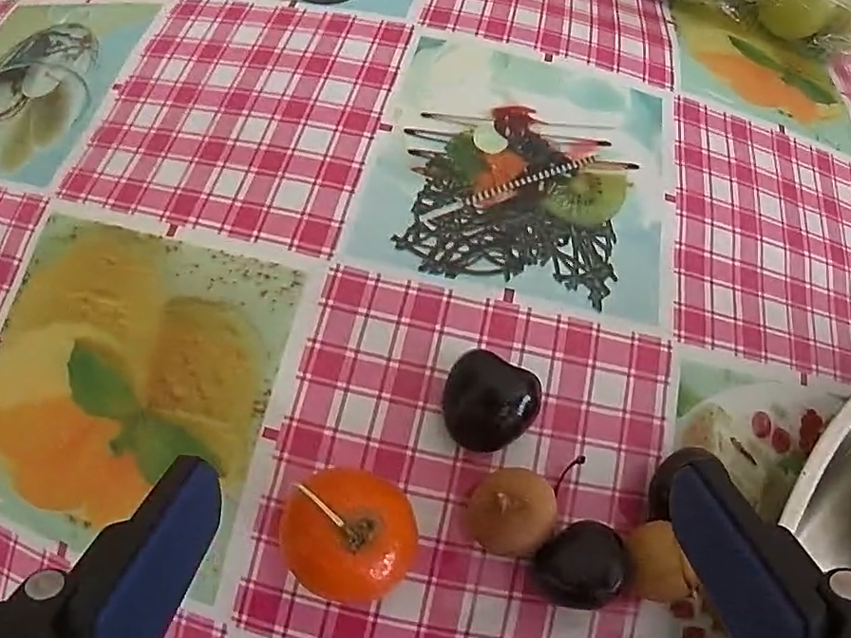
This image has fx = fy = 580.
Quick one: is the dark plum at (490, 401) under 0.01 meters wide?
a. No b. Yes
a. No
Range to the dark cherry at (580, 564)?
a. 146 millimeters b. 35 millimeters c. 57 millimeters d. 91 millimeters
a. 146 millimeters
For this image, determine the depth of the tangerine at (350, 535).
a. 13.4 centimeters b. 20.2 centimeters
a. 13.4 centimeters
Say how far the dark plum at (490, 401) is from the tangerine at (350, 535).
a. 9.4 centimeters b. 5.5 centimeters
b. 5.5 centimeters
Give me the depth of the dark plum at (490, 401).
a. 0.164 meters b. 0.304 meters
a. 0.164 meters
